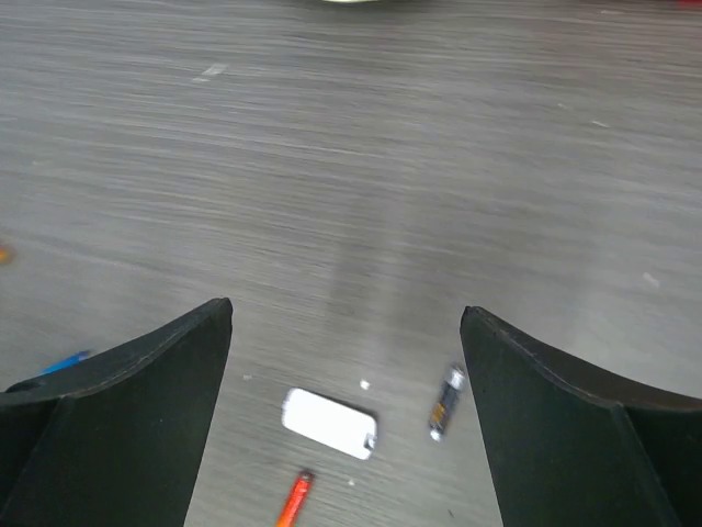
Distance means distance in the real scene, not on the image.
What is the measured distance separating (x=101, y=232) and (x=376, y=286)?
0.20m

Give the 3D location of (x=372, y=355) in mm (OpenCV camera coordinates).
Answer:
(12, 56, 264)

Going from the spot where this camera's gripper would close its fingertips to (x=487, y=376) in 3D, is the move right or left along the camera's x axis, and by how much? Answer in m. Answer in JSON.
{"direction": "right", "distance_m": 0.041}

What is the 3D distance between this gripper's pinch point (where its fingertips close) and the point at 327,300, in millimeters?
123

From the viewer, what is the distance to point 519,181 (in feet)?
0.83

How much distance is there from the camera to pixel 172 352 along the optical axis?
0.10 metres

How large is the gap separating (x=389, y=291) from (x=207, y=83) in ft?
0.63

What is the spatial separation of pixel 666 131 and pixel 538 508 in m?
0.24

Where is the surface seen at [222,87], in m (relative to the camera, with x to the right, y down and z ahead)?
(-0.090, -0.121, 0.294)

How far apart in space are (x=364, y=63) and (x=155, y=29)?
0.16m

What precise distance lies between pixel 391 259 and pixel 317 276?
48 mm

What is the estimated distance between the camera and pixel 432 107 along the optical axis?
26.4 cm

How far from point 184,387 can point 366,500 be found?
193 millimetres

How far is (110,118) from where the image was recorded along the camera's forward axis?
31.1 centimetres

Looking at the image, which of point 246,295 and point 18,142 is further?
point 18,142

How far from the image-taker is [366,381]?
0.26 m

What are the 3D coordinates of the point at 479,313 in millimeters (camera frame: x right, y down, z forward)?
(39, 16, 133)

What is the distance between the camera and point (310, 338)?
27.2 centimetres

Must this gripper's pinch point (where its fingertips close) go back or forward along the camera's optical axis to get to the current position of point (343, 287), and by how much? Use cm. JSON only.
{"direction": "forward", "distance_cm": 12.0}

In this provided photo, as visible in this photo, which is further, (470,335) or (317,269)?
(317,269)

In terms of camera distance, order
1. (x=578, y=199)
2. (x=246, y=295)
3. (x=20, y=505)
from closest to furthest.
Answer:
(x=20, y=505)
(x=578, y=199)
(x=246, y=295)

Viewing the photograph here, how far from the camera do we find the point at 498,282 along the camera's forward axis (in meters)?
0.25

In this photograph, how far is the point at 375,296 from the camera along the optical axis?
26.5 centimetres

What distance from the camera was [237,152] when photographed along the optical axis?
28.9 centimetres

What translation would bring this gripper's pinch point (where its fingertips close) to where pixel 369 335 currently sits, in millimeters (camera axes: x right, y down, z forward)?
(13, 26, 116)

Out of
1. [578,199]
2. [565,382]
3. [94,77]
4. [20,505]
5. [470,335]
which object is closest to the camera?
[20,505]
